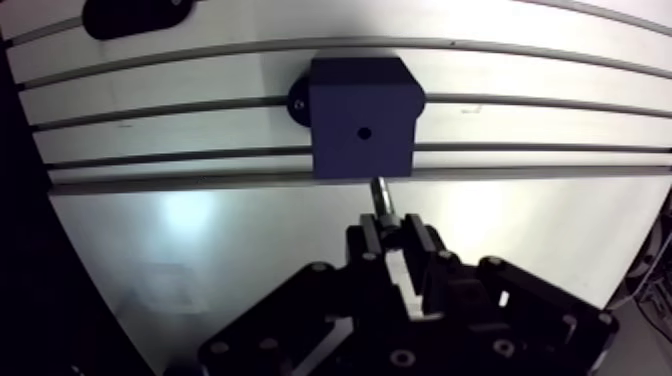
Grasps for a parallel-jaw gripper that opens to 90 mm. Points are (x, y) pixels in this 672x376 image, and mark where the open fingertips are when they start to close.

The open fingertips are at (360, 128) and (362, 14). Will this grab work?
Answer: No

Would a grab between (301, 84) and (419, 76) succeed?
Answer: Yes

